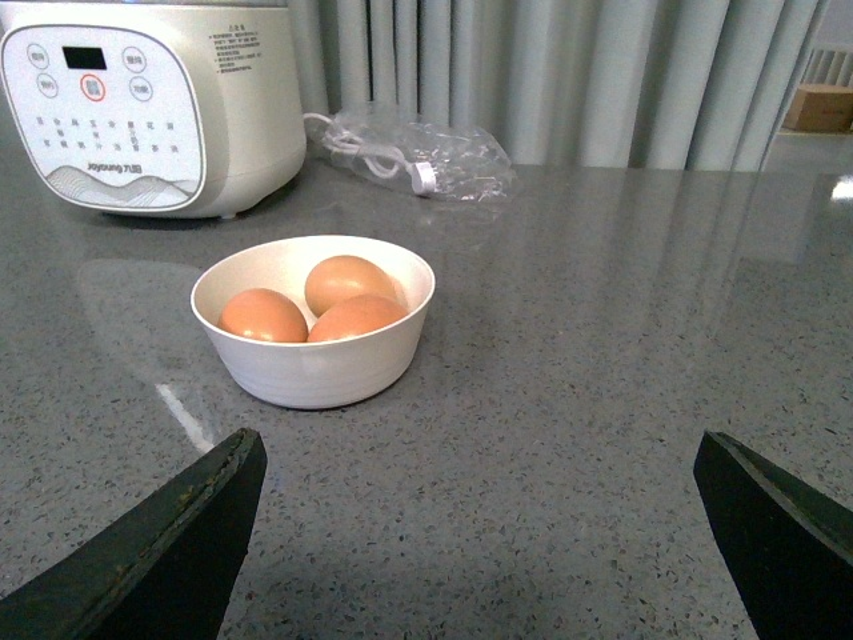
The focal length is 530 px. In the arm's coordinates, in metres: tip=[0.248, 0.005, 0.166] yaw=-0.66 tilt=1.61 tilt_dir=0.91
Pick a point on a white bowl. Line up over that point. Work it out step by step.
White bowl: at (339, 372)
Going straight down, the gripper lands: below the image
Offset right in the image ~ -0.048 m
Offset up in the image ~ 0.117 m
Image right, in the arm's axes = (cos(yaw), sin(yaw)) = (cos(-0.66), sin(-0.66)) = (0.790, -0.613)
Image up, in the arm's axes = (-sin(yaw), cos(yaw)) = (0.613, 0.790)
Move = offset right * image right + offset up * image up = -0.048 * (0.790, -0.613) + 0.117 * (0.613, 0.790) = (0.034, 0.122) m
New position = tip + move = (0.248, 0.005) + (0.034, 0.122) = (0.282, 0.127) m
Distance to move = sqrt(0.034**2 + 0.122**2) = 0.127 m
Lined up before moving (within 0.02 m)? 0.127 >= 0.02, so no
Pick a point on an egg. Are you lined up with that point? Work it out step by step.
Egg: at (259, 314)
Going straight down, the gripper lands: below the image
Offset right in the image ~ -0.088 m
Offset up in the image ~ 0.144 m
Image right, in the arm's axes = (cos(yaw), sin(yaw)) = (cos(-0.66), sin(-0.66)) = (0.790, -0.613)
Image up, in the arm's axes = (-sin(yaw), cos(yaw)) = (0.613, 0.790)
Move = offset right * image right + offset up * image up = -0.088 * (0.790, -0.613) + 0.144 * (0.613, 0.790) = (0.019, 0.168) m
New position = tip + move = (0.248, 0.005) + (0.019, 0.168) = (0.267, 0.173) m
Distance to move = sqrt(0.019**2 + 0.168**2) = 0.169 m
Lined up (within 0.02 m)? 0.169 >= 0.02, so no
